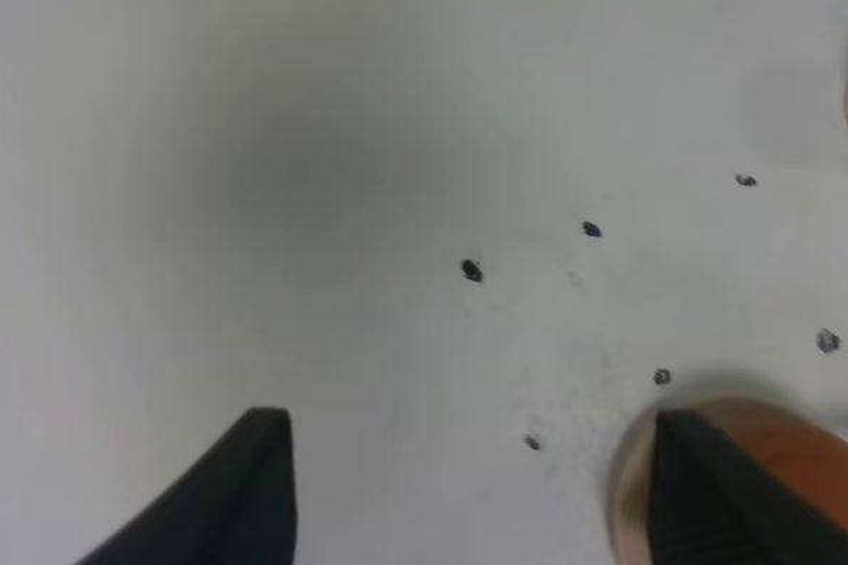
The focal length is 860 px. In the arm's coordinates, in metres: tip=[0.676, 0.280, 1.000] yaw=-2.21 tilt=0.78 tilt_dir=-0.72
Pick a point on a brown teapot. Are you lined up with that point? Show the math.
Brown teapot: at (834, 480)
Going straight down, the gripper lands at: (415, 519)
Gap right in the image ≈ 0.152 m
Gap up in the image ≈ 0.011 m
Image right, in the arm's axes = (cos(yaw), sin(yaw)) = (cos(-2.21), sin(-2.21)) = (-0.597, -0.803)
Image up, in the arm's axes = (-sin(yaw), cos(yaw)) = (0.803, -0.597)
Move = gap right × image right + gap up × image up = 0.152 × (-0.597, -0.803) + 0.011 × (0.803, -0.597) = (-0.082, -0.129) m
Target = tip + move = (0.676, 0.280) + (-0.082, -0.129) = (0.594, 0.151) m
Distance to move = √((-0.082)² + (-0.129)²) = 0.153 m
Lined up (within 0.02 m)? 0.153 ≥ 0.02, so no
